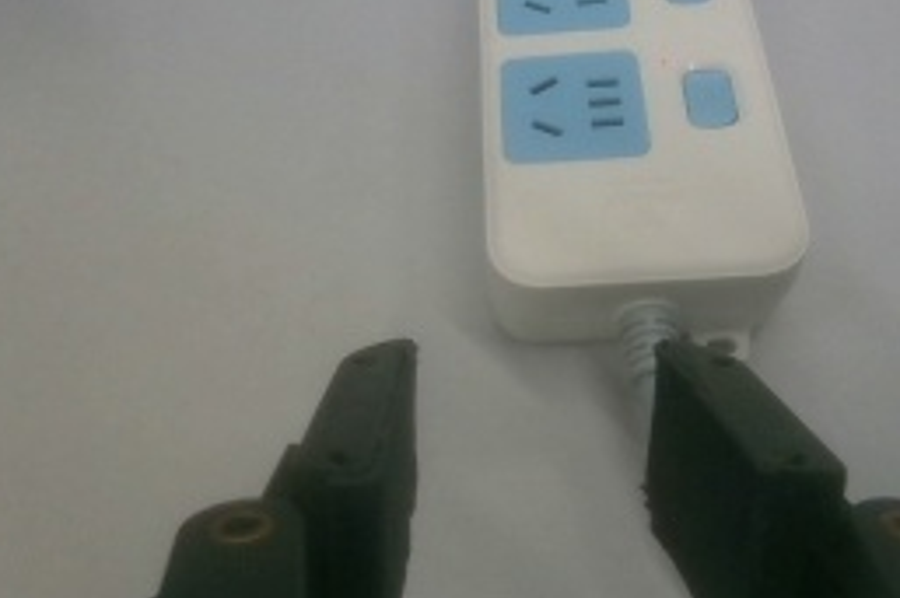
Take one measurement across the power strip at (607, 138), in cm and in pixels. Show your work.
Real span ≈ 6.9 cm
Opposite edges: (485, 138), (782, 138)
Span in pixels = 782 - 485 = 297 px
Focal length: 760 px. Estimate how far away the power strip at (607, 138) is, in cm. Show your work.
Distance = focal length · real span / span in pixels = 760 · 6.9 / 297 = 17.7 cm
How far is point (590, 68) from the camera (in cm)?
18.9
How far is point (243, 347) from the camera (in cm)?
19.6
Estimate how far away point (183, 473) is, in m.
0.182
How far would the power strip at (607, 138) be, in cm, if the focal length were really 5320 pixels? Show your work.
Distance = focal length · real span / span in pixels = 5320 · 6.9 / 297 = 123.6 cm
